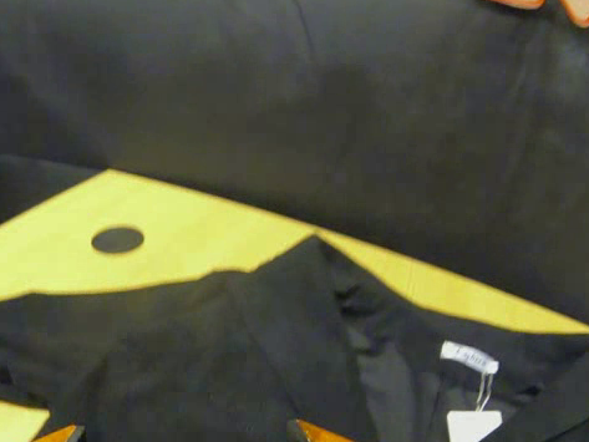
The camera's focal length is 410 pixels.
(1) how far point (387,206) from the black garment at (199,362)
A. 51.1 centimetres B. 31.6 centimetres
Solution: B. 31.6 centimetres
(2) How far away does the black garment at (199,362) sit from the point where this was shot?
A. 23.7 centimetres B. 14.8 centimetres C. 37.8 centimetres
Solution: A. 23.7 centimetres
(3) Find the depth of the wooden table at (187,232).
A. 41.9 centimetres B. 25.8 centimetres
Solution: A. 41.9 centimetres
